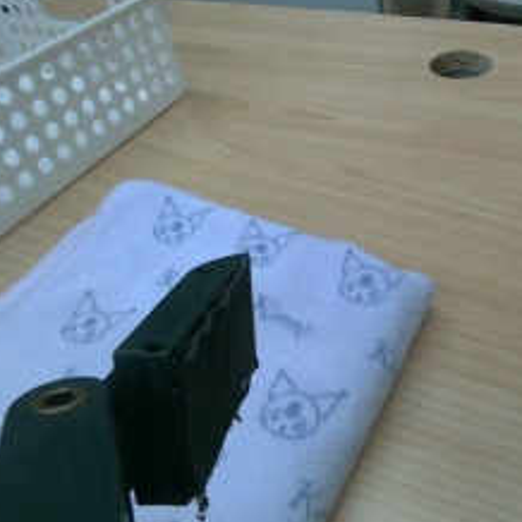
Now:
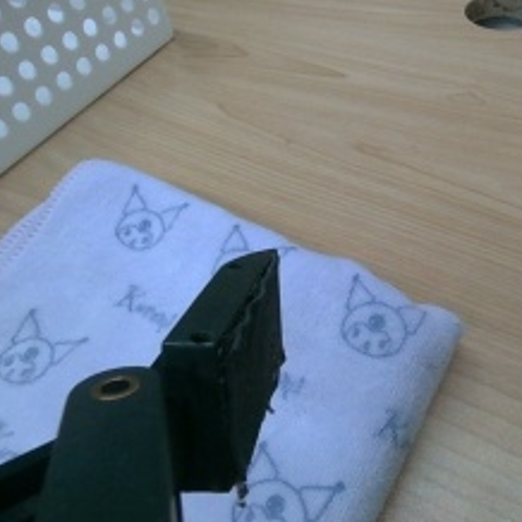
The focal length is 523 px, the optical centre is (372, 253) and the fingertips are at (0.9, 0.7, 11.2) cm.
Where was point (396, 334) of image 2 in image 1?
[381, 287]
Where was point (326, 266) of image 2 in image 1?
[325, 245]
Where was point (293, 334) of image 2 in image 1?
[301, 292]
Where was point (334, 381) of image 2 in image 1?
[335, 324]
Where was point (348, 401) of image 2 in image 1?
[346, 336]
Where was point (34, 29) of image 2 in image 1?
[60, 96]
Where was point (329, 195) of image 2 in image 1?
[323, 206]
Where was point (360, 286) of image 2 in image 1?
[352, 256]
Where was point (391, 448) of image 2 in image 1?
[381, 369]
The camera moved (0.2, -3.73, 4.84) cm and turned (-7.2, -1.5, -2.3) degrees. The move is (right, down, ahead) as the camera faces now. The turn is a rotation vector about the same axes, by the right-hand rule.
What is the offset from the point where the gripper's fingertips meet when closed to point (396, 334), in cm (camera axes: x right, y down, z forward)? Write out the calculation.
In image 1: (381, 287)
Lens distortion: small
Without the rotation = (381, 287) rotated by (7.2, 1.5, 2.3) degrees = (395, 222)
Shift in y = 222 - 334 = -112 px
Pixels from centre = 222 - 253 = -31 px
Depth = (focal length * move down - pixels from centre * move ahead) / shift = (523 * (-3.73) - (-31) * 4.84) / (-112) = (-1950.79 - (-150.04)) / (-112) = -1800.75 / (-112) = 16.1 cm
Right of the camera = (x - centre x) * depth / focal length = (396 - 372) * 16.1 / 523 = 0.7 cm
Down from the camera = (y - centre y) * depth / focal length = (334 - 253) * 16.1 / 523 = 2.5 cm
From the fingertips = (right, down, depth) - fingertips = (0.7, 2.5, 16.1) - (0.9, 0.7, 11.2) = (-0.2, 1.8, 4.9) cm
Would closing now pinch that exact spot? no
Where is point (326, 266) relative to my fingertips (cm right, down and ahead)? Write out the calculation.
In image 1: (325, 245)
Lens distortion: small
Without the rotation = (325, 245) rotated by (7.2, 1.5, 2.3) degrees = (340, 177)
Shift in y = 177 - 266 = -89 px
Pixels from centre = 177 - 253 = -76 px
Depth = (focal length * move down - pixels from centre * move ahead) / shift = (523 * (-3.73) - (-76) * 4.84) / (-89) = (-1950.79 - (-367.84)) / (-89) = -1582.95 / (-89) = 17.8 cm
Right of the camera = (x - centre x) * depth / focal length = (326 - 372) * 17.8 / 523 = -1.6 cm
Down from the camera = (y - centre y) * depth / focal length = (266 - 253) * 17.8 / 523 = 0.4 cm
From the fingertips = (right, down, depth) - fingertips = (-1.6, 0.4, 17.8) - (0.9, 0.7, 11.2) = (-2.5, -0.3, 6.6) cm
Would closing now pinch that exact spot? no
